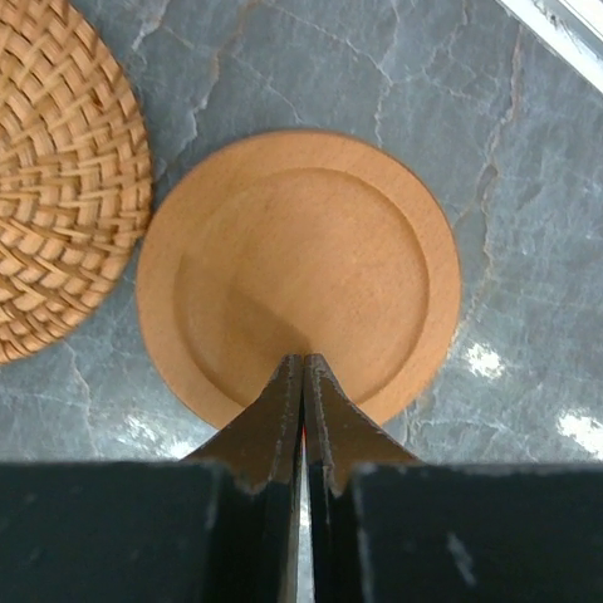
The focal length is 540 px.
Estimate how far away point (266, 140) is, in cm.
14.0
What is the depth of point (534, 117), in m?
0.153
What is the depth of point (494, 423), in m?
0.172
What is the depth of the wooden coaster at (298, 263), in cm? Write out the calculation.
Physical size: about 8.9 cm
Opposite edges: (137, 281), (458, 274)
Size in the image = sqrt((458 - 137)^2 + (281 - 274)^2) = 321 px
Distance = focal length * physical size / size in the image = 540 * 8.9 / 321 = 15.0 cm
